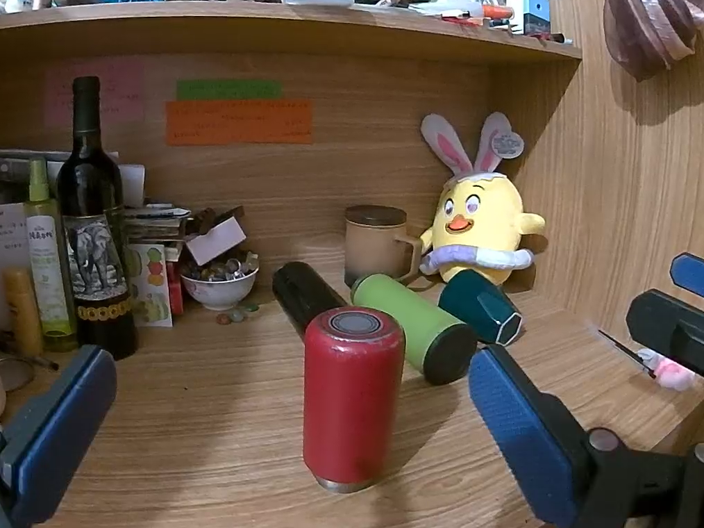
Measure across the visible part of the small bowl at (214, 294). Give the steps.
True size ≈ 8.1 cm
Edge pixels: (190, 294), (252, 288)
Apparent size = √((252 - 190)² + (294 - 288)²) = 62 px
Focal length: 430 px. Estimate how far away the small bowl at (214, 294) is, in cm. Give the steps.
Distance = focal length × true size / apparent size = 430 × 8.1 / 62 = 56.2 cm
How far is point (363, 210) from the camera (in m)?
0.623
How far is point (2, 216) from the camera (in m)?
0.385
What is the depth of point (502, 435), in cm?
8.5
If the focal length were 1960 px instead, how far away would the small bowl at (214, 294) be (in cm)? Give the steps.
Distance = focal length × true size / apparent size = 1960 × 8.1 / 62 = 256.1 cm
